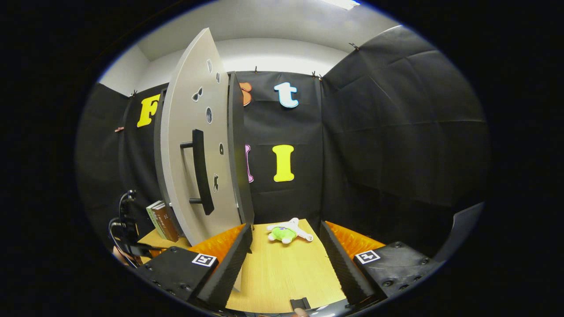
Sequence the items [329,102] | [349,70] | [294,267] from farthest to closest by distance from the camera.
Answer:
1. [329,102]
2. [349,70]
3. [294,267]

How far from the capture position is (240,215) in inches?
18.87

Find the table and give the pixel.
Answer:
(282, 273)

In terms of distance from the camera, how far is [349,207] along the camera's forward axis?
0.816 meters

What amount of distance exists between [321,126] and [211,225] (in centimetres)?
100.7

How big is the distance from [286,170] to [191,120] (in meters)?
0.815

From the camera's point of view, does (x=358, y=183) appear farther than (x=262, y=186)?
No

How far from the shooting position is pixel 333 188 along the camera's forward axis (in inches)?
37.83

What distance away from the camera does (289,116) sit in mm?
954

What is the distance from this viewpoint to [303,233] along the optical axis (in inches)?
25.65

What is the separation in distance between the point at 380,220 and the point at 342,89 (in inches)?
36.87

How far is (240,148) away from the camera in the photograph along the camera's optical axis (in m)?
0.596

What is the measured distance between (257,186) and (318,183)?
0.457 meters

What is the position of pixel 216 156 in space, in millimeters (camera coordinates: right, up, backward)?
(-164, 15, -320)

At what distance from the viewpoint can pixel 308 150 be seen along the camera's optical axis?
3.281 ft

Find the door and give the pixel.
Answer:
[185, 132]

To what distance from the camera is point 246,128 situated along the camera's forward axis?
35.22 inches

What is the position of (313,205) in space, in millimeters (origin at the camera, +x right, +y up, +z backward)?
(250, -398, -1061)

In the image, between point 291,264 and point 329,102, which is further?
point 329,102
